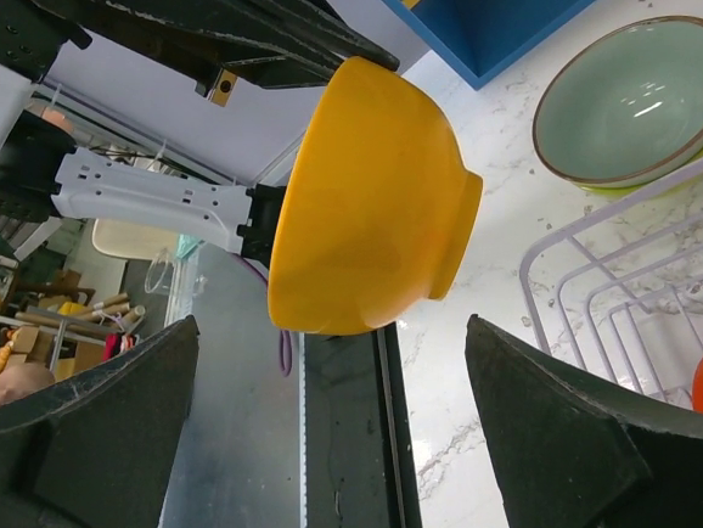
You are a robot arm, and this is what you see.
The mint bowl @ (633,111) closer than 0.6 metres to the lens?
Yes.
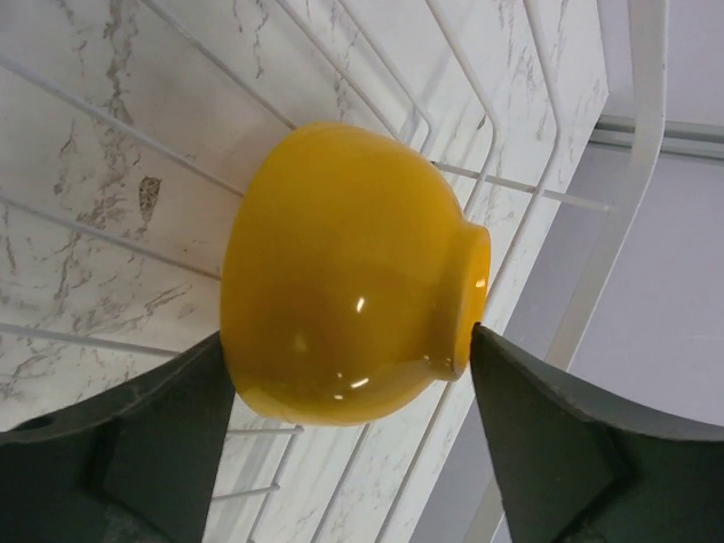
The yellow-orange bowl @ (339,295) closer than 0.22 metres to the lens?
Yes.
